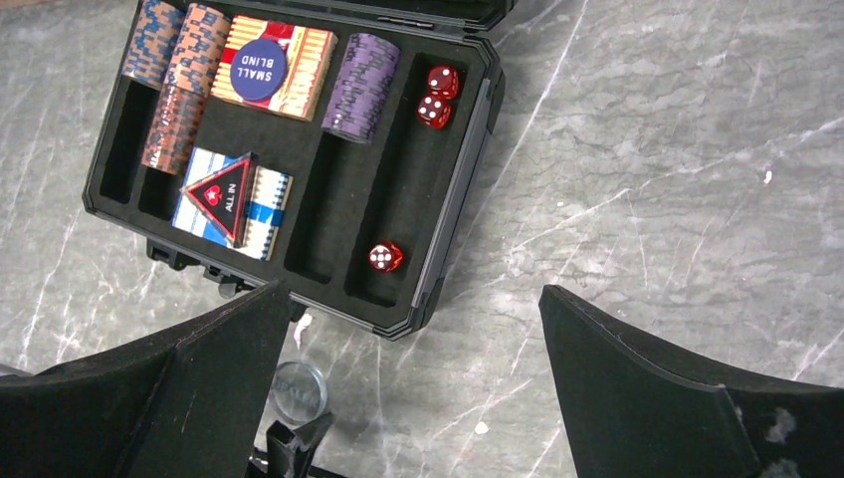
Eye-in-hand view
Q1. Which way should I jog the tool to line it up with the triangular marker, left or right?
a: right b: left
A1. b

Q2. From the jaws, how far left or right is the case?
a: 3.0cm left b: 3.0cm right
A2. a

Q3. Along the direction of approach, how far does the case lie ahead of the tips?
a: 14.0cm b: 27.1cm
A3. a

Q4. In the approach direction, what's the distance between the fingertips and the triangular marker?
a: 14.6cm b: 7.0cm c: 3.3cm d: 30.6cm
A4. a

